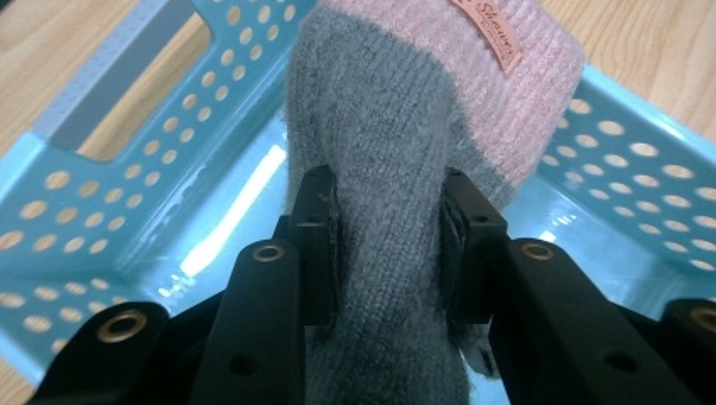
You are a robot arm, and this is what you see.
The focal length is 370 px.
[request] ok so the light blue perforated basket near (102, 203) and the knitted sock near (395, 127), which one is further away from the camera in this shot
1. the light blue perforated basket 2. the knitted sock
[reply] 1.
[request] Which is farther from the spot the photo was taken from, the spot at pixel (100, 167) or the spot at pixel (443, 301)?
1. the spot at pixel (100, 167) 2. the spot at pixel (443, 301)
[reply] 1.
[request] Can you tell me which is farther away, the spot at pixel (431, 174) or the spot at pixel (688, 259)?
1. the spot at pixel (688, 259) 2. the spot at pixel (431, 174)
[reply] 1.
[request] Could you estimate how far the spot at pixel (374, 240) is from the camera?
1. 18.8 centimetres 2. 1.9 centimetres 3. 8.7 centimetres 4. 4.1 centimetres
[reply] 3.
